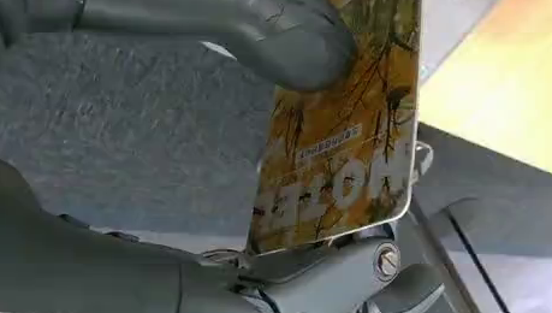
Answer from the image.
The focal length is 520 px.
* **closer to viewer the point at (439, 95) vs the point at (429, 176):** point at (439, 95)
* **distance from camera to the point at (444, 116) (millimeters):** 342
* **the point at (214, 58) observed depth (millimeters):** 1241
* **Euclidean distance the point at (214, 58) to the point at (439, 95) (millimeters):** 966
